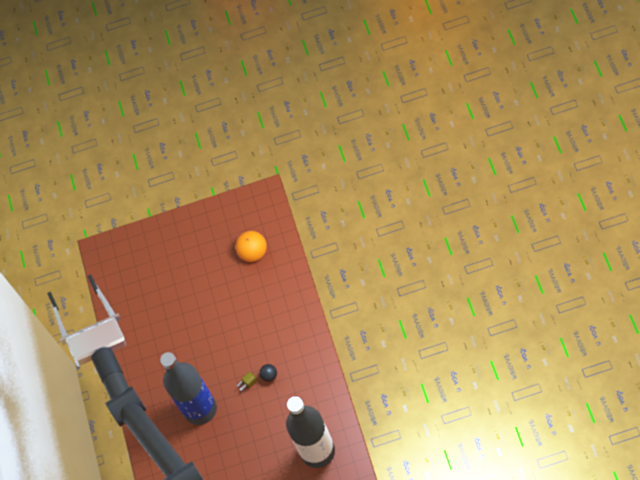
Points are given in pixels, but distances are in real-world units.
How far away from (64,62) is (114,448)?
4.149 ft

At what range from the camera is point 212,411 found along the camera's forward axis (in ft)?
10.916

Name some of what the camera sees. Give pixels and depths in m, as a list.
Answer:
- bottle (188, 390): 3.175 m

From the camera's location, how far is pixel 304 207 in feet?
14.090

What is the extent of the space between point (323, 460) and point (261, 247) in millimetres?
526

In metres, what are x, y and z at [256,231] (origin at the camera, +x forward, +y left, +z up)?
(3.534, 0.148, 0.020)

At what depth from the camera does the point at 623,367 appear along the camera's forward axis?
3.947m

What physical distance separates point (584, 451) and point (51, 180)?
1.733 meters

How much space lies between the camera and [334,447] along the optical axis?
326.5cm

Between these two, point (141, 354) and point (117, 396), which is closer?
point (117, 396)

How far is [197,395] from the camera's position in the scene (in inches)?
126.54

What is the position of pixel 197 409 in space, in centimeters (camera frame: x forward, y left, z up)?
(326.4, 26.3, -36.5)

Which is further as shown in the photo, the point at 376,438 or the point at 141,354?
the point at 376,438

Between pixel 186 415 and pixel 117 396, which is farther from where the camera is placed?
pixel 186 415

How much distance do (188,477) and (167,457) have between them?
0.262 ft

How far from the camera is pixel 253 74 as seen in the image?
4.517 m

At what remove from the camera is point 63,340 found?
10.322ft

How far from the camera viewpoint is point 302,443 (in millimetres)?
3112
